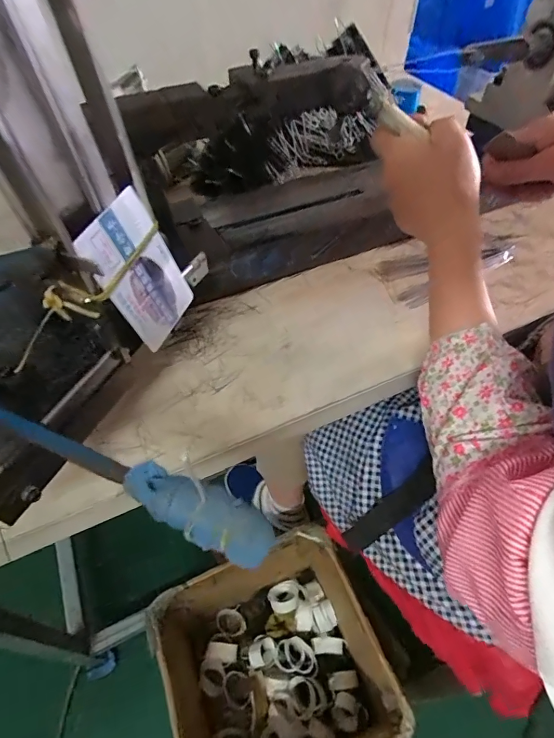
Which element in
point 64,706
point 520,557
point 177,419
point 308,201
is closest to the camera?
point 520,557

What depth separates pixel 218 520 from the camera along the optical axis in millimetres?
196

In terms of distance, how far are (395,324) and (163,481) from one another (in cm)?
27.5

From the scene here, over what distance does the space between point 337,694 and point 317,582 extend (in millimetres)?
179

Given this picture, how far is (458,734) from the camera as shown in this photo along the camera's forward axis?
0.706 meters

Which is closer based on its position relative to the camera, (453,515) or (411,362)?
(453,515)

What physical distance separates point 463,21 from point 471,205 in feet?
4.723

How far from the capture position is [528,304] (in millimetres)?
410

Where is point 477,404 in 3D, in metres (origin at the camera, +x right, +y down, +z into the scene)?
(0.131, 0.023, 0.267)

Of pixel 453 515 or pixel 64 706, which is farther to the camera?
pixel 64 706

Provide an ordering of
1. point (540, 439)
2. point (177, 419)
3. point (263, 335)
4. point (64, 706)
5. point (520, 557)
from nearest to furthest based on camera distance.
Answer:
point (520, 557)
point (540, 439)
point (177, 419)
point (263, 335)
point (64, 706)

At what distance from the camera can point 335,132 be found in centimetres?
57.5

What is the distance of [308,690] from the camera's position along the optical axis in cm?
69.6

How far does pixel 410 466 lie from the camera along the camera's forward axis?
1.343 feet

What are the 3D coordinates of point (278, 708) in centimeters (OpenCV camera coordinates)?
(0.3, 56.6, 67.1)

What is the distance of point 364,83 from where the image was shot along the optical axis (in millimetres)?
344

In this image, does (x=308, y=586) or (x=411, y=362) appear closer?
(x=411, y=362)

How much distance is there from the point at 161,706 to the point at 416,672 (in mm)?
474

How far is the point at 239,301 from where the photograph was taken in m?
0.416

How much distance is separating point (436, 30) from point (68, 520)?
1.622m

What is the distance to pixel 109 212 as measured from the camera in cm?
22.8

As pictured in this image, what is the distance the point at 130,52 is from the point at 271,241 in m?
0.402

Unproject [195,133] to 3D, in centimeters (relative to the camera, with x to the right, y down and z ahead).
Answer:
(-6.7, -19.4, 35.1)
